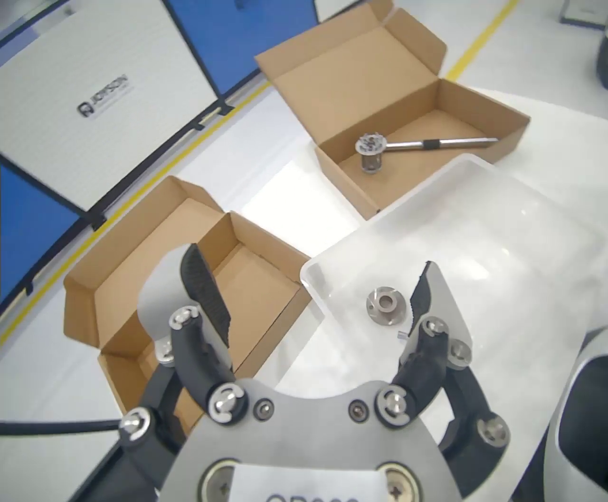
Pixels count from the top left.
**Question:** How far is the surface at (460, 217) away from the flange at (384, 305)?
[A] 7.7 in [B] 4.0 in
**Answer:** [A]

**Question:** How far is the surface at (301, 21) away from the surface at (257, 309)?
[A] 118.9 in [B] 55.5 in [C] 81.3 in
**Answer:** [A]

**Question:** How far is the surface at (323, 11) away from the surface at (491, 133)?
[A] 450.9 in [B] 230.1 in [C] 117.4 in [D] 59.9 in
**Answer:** [C]

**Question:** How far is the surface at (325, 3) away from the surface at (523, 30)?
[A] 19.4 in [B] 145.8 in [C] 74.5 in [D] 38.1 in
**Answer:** [C]

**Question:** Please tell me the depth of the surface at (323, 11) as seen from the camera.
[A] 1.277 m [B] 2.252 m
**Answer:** [B]

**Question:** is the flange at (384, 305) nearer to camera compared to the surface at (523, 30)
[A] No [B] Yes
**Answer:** [B]

